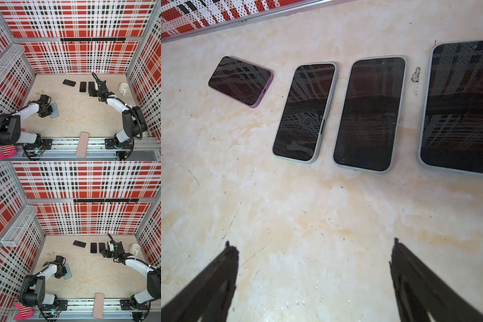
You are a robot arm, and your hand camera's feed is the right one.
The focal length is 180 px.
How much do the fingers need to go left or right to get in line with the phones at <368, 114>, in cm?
right 7.2 centimetres
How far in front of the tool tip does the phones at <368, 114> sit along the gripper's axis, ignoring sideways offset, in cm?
about 16.7 centimetres
